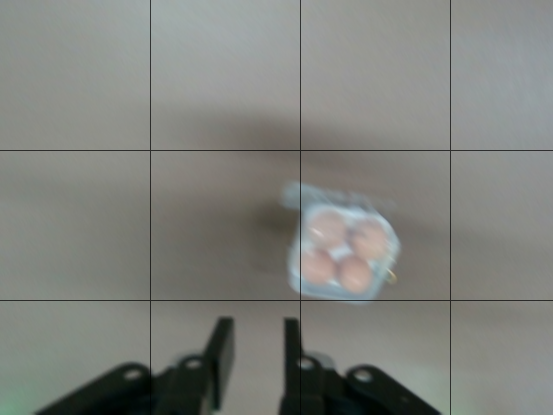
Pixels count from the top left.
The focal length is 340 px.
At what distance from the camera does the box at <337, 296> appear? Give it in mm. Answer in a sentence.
The distance between the lens and the box at <337, 296> is 394 mm.
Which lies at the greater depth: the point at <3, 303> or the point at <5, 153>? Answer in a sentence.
Of the point at <3, 303> and the point at <5, 153>, the camera is farther from the point at <3, 303>.
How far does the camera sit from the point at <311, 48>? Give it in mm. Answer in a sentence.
The point at <311, 48> appears at a camera distance of 320 mm.
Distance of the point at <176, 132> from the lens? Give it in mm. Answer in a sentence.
Looking through the camera, the point at <176, 132> is about 340 mm away.
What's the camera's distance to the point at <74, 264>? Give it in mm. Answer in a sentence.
The picture puts the point at <74, 264> at a depth of 390 mm.
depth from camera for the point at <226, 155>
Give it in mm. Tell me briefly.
The camera depth at the point at <226, 155> is 355 mm.
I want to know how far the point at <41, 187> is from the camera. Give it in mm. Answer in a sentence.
The estimated depth of the point at <41, 187> from the camera is 349 mm.
